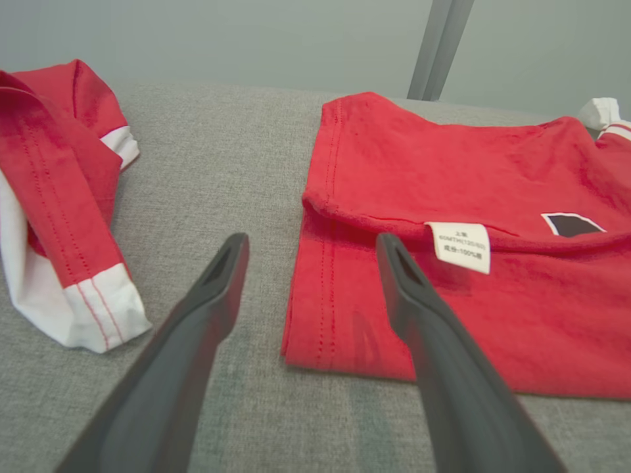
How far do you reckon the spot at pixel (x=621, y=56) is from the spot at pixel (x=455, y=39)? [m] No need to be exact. 0.33
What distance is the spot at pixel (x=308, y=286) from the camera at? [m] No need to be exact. 0.14
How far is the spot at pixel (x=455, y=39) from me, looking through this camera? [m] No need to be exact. 0.57
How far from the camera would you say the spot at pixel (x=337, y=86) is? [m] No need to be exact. 0.62
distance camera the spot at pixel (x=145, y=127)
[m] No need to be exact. 0.23
